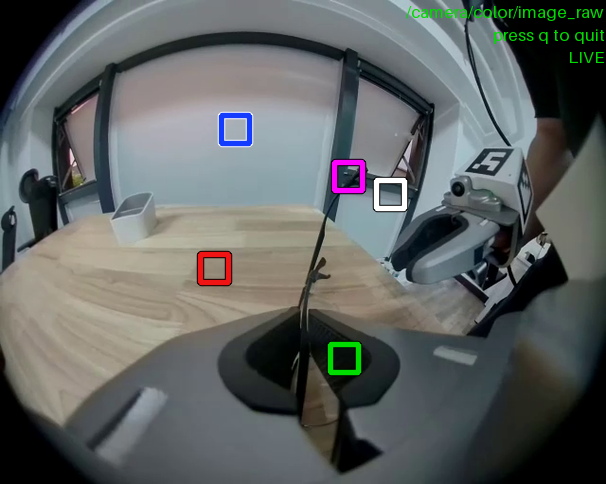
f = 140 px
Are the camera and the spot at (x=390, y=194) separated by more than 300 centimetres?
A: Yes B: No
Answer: B
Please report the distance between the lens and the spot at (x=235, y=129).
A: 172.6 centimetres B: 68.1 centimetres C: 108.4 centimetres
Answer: B
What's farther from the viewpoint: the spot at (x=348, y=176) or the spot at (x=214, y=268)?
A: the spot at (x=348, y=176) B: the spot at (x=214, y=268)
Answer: A
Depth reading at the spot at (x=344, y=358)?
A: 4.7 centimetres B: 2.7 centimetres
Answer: A
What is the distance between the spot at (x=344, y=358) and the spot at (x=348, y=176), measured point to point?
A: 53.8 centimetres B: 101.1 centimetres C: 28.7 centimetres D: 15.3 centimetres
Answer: B
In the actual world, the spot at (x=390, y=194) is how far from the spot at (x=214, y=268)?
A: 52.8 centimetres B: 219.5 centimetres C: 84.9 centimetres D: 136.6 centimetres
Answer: D
